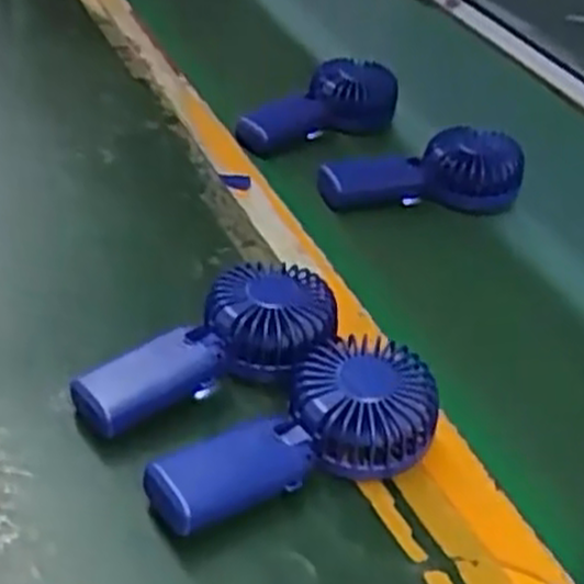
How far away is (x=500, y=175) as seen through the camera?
0.751 meters

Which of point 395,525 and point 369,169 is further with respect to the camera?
point 369,169

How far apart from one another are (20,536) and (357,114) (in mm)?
554

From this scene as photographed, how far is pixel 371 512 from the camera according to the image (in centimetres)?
48.6

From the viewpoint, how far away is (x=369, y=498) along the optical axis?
0.493m

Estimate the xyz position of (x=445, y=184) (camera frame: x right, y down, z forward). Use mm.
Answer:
(131, -91, 768)

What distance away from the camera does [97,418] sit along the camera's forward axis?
490mm

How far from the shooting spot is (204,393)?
532mm

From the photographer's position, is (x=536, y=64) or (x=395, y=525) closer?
(x=395, y=525)

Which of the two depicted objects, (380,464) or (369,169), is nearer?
(380,464)

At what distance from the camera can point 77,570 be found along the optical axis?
16.75 inches

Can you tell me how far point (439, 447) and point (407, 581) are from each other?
0.311 ft

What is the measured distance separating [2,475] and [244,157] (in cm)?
39.2

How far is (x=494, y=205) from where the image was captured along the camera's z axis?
77.3 cm

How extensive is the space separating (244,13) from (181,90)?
0.299 meters

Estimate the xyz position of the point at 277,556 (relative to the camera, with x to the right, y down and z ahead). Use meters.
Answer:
(-0.008, 0.142, 0.455)

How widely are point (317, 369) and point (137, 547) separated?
0.149m

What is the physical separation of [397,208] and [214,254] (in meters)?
0.187

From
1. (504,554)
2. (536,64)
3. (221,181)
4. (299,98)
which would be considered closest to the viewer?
(504,554)

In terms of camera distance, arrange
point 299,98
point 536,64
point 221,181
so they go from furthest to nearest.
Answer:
point 536,64
point 299,98
point 221,181

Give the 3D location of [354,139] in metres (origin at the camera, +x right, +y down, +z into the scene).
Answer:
(0.056, -0.142, 0.829)

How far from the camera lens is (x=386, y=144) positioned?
80.7 cm

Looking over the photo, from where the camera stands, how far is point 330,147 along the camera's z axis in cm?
81.3
